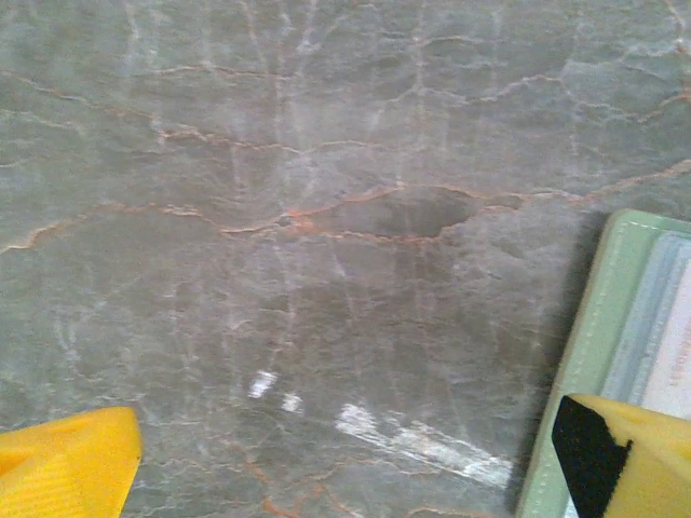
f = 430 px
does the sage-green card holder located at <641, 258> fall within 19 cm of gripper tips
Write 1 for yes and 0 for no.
1
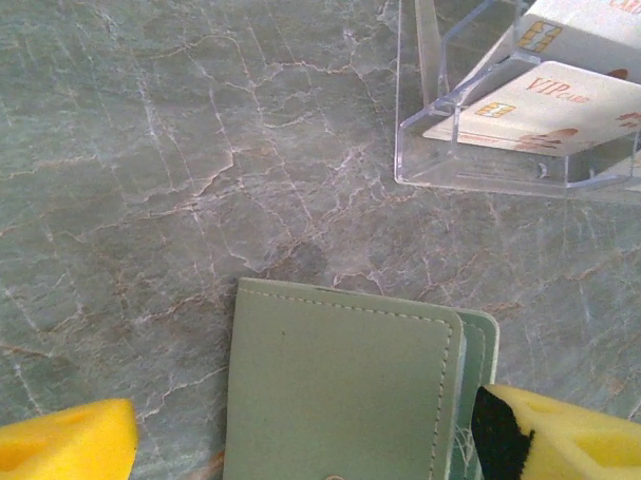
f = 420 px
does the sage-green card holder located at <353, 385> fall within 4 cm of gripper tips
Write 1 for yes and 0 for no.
1
